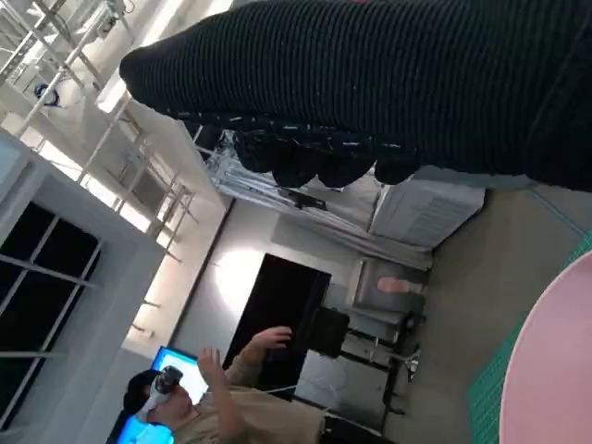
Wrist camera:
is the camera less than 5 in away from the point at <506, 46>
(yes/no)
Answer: yes
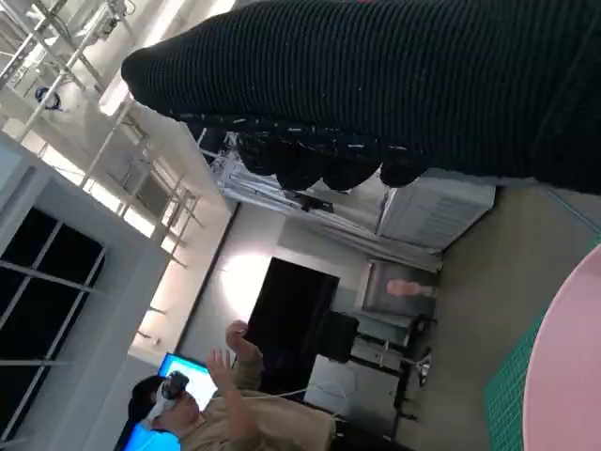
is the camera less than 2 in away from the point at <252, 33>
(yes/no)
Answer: no
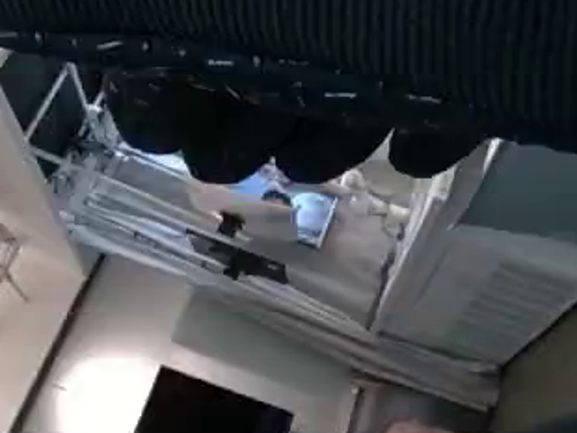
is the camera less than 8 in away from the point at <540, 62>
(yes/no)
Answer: yes
